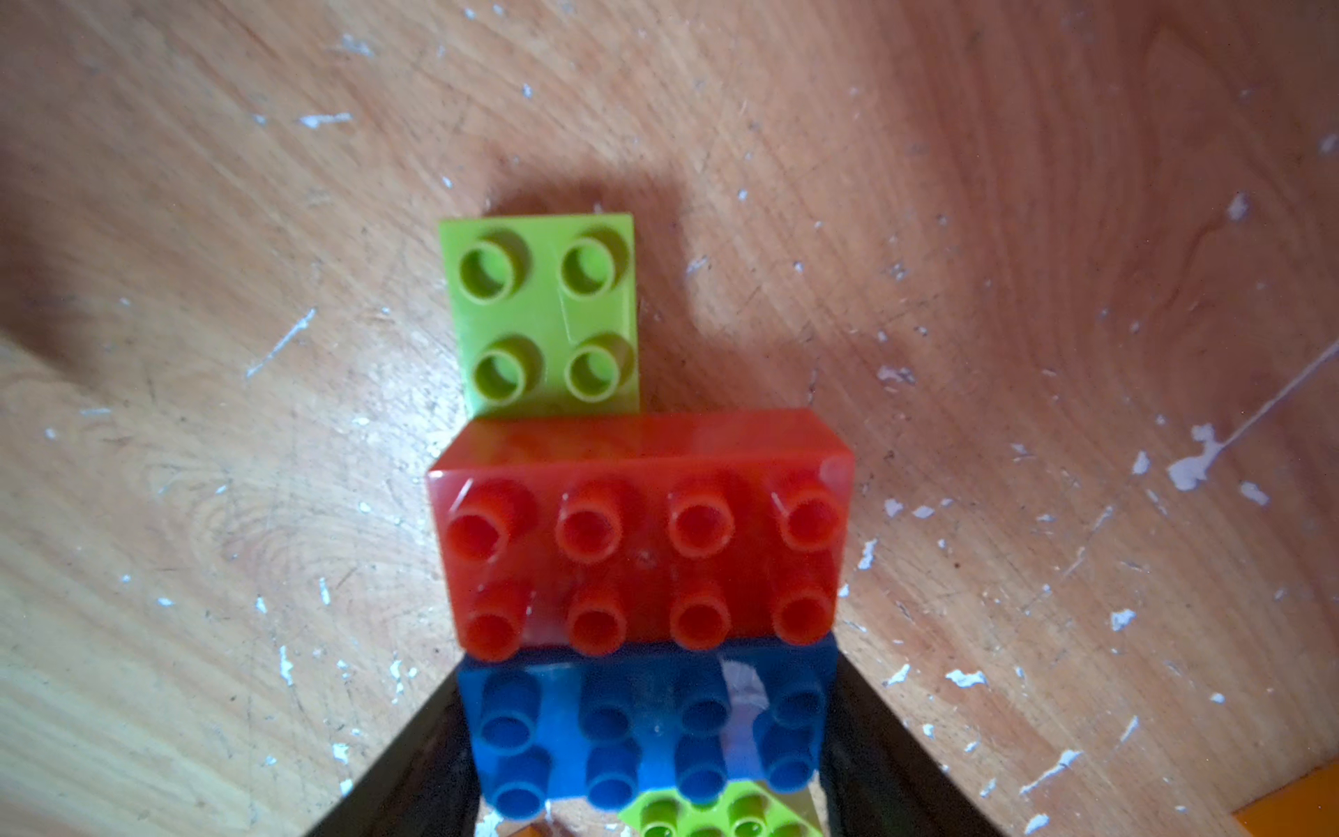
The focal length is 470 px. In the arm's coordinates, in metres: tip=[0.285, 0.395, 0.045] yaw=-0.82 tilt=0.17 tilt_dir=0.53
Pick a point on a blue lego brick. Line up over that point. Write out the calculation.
Blue lego brick: pixel (732, 716)
Going straight down, the gripper lands at: (655, 583)
Gap right in the image ≈ 0.012 m
Gap up in the image ≈ 0.007 m, ignoring height (the point only appears below the landing spot because of the viewpoint)
Image right, in the arm's axes = (cos(yaw), sin(yaw)) = (cos(-0.82), sin(-0.82)) = (0.682, -0.731)
Image up, in the arm's axes = (-sin(yaw), cos(yaw)) = (0.731, 0.682)
Move = gap right * image right + gap up * image up = 0.012 * (0.682, -0.731) + 0.007 * (0.731, 0.682) = (0.013, -0.004) m
Target = tip + move = (0.285, 0.395) + (0.013, -0.004) = (0.298, 0.391) m
Distance to move = sqrt(0.013^2 + (-0.004)^2) = 0.014 m
Lined up already (within 0.02 m)? 0.014 < 0.02, so yes
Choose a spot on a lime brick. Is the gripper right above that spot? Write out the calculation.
Lime brick: pixel (541, 277)
Going straight down, the gripper lands at: (655, 583)
Gap right in the image ≈ -0.020 m
Gap up in the image ≈ 0.072 m
Image right, in the arm's axes = (cos(yaw), sin(yaw)) = (cos(-0.82), sin(-0.82)) = (0.682, -0.731)
Image up, in the arm's axes = (-sin(yaw), cos(yaw)) = (0.731, 0.682)
Move = gap right * image right + gap up * image up = -0.020 * (0.682, -0.731) + 0.072 * (0.731, 0.682) = (0.039, 0.064) m
Target = tip + move = (0.285, 0.395) + (0.039, 0.064) = (0.324, 0.459) m
Distance to move = sqrt(0.039^2 + 0.064^2) = 0.075 m
Lined up (within 0.02 m)? 0.075 >= 0.02, so no
